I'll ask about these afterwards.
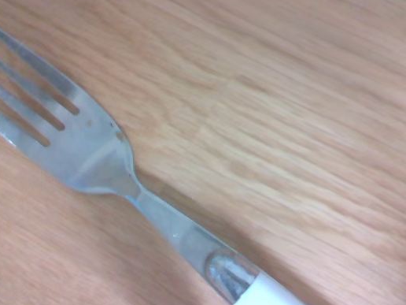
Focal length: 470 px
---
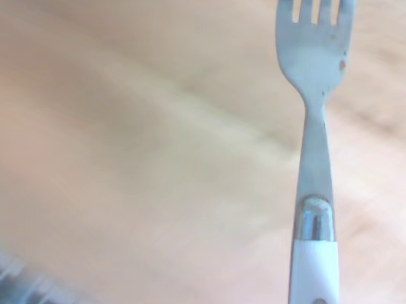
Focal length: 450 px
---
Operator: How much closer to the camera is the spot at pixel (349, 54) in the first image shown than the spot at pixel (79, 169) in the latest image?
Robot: 17.0 centimetres.
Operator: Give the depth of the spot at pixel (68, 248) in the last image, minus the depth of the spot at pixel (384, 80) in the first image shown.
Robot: 16.3 centimetres.
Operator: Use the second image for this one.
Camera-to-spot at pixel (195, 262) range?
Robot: Around 31.3 centimetres.
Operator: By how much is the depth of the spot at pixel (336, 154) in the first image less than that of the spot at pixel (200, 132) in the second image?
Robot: 18.2 centimetres.
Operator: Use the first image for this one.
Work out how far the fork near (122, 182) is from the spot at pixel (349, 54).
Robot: Around 8.1 centimetres.
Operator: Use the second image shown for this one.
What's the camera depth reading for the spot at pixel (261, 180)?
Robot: Around 32.6 centimetres.
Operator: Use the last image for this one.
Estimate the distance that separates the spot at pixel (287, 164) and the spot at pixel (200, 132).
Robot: Around 6.7 centimetres.
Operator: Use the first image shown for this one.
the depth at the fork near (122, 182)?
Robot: Around 15.1 centimetres.
